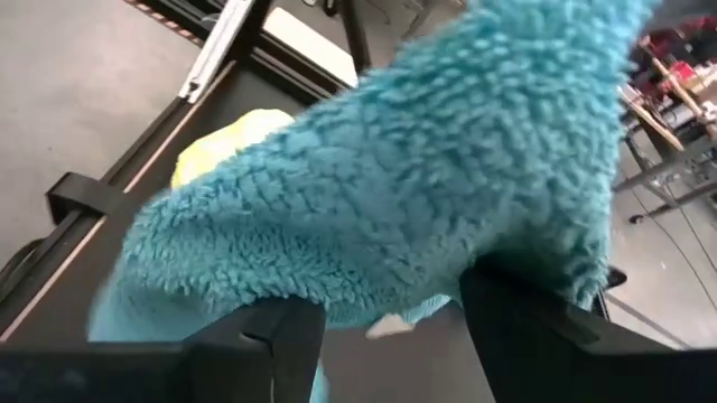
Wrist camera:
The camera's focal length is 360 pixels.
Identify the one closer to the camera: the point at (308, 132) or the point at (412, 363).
point at (308, 132)
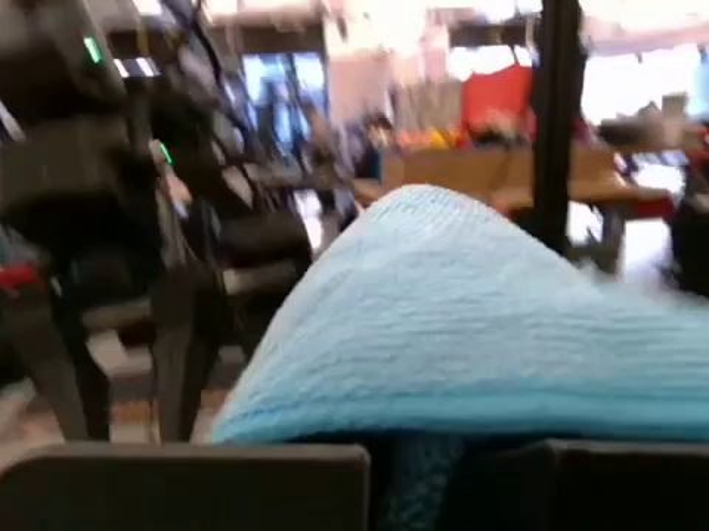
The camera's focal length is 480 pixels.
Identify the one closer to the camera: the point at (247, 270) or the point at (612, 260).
point at (247, 270)
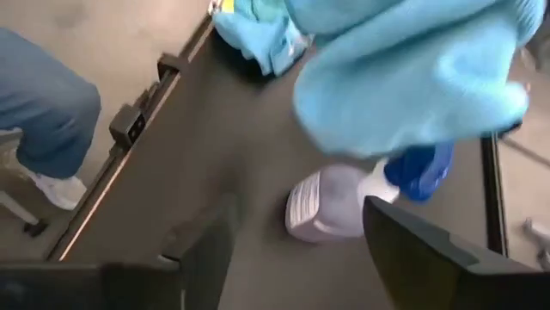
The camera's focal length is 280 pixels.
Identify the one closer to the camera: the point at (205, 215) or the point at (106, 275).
point at (106, 275)
